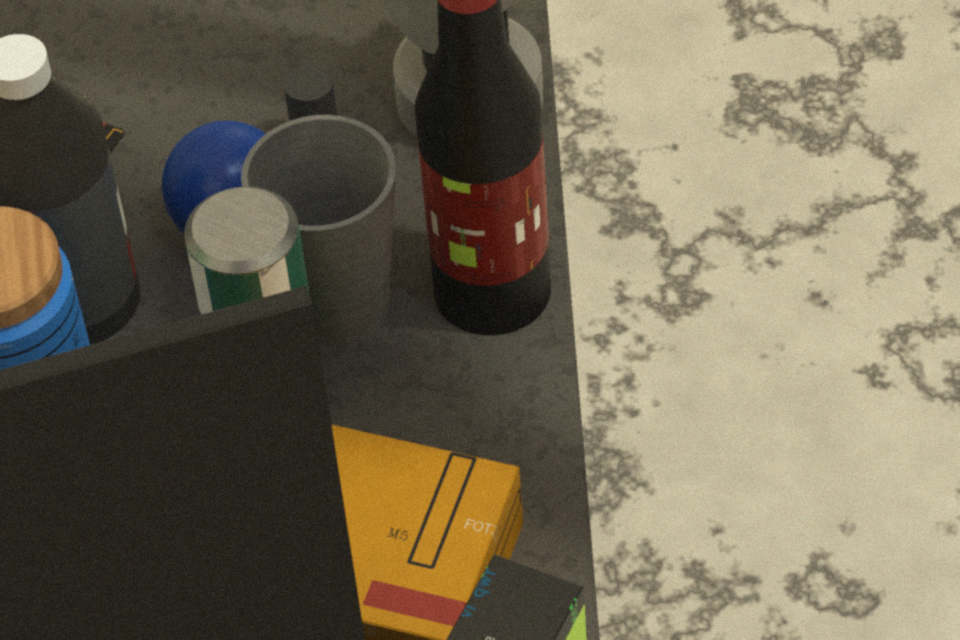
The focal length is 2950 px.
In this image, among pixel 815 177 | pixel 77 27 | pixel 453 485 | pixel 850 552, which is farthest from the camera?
pixel 815 177

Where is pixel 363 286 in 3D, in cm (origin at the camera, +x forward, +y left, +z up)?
(144.9, 5.7, 1.6)

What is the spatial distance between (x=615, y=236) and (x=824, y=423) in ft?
0.855

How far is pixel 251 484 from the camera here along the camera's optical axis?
98.6 centimetres

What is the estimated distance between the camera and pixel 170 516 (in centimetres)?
98.5

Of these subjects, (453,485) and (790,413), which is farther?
(790,413)

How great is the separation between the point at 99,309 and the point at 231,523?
1.631ft

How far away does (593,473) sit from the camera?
2.341 m

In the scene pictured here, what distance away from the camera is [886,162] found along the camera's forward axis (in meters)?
2.530

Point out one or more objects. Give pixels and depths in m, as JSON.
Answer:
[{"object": "cup", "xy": [332, 190], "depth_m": 1.477}]

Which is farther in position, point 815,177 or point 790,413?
point 815,177

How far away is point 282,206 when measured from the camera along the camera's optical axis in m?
1.368

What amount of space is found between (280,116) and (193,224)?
23.4 cm

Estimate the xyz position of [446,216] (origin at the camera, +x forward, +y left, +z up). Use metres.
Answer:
(1.423, 0.016, 0.050)

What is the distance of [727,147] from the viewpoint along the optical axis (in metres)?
2.551

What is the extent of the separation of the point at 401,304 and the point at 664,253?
0.999 m

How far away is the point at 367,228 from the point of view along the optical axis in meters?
1.413

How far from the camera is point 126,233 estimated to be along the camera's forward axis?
4.844ft
